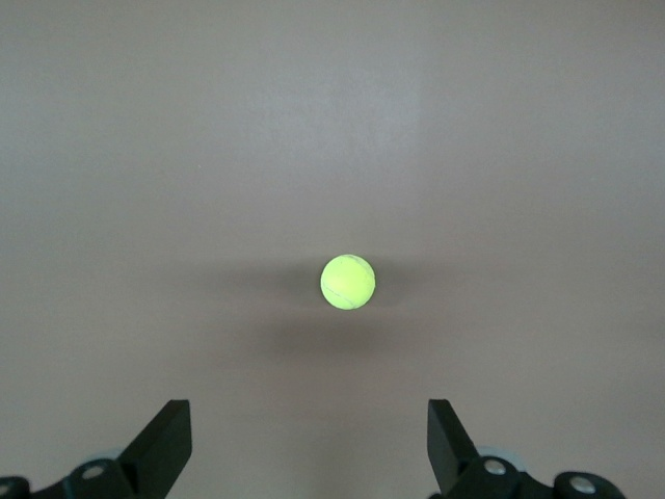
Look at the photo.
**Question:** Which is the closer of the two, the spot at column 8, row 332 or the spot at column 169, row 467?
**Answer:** the spot at column 169, row 467

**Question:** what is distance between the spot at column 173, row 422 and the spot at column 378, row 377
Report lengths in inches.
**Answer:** 18.1 inches

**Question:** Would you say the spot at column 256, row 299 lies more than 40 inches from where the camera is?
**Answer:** no

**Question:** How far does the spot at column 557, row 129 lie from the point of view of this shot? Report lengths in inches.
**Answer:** 19.6 inches

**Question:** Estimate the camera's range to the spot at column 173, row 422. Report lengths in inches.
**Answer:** 5.3 inches

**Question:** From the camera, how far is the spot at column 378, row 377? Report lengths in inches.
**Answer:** 22.2 inches

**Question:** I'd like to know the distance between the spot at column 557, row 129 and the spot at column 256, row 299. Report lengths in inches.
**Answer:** 17.5 inches

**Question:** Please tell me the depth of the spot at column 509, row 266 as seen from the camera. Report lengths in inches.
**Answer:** 21.0 inches

